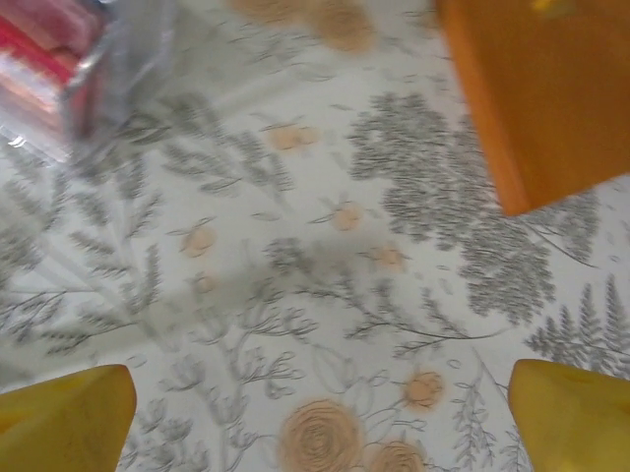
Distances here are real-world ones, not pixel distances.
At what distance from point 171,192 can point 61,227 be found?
4.6cm

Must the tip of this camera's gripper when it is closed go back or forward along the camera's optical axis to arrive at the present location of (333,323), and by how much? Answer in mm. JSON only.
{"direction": "forward", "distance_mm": 87}

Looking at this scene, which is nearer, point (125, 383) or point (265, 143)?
point (125, 383)

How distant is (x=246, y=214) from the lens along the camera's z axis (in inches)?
6.87

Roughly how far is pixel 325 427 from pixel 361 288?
0.215ft

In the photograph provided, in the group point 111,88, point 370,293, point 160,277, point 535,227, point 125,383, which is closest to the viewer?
point 125,383

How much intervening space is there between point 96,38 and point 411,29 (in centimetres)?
15.3

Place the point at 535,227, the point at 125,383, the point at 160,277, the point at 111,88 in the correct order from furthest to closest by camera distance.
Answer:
the point at 535,227
the point at 160,277
the point at 111,88
the point at 125,383

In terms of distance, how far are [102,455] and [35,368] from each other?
0.311 feet

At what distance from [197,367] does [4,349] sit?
0.073m

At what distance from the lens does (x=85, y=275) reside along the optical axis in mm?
157

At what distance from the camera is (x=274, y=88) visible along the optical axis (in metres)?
0.182

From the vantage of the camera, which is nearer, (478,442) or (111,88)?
(111,88)

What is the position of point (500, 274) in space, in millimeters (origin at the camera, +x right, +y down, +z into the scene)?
(97, 21, 204)

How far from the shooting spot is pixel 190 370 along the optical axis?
164 mm

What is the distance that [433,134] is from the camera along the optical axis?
201 millimetres

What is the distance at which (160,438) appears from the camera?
159mm

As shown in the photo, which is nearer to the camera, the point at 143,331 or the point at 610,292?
the point at 143,331

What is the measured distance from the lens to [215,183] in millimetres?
172

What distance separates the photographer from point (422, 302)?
0.192 m

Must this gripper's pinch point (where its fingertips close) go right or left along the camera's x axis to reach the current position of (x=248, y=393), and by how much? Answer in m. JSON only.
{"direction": "left", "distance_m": 0.032}

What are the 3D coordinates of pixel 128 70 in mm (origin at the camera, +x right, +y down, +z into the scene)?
(-72, -63, 145)

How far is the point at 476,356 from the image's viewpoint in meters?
0.197

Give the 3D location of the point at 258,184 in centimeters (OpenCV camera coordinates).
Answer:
(-2.7, -2.4, 17.7)

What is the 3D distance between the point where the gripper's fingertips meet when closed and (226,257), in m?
0.092

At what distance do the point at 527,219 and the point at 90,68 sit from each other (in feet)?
0.701

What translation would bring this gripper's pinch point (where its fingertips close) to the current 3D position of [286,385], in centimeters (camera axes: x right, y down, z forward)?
(-1.5, 3.2, 7.9)
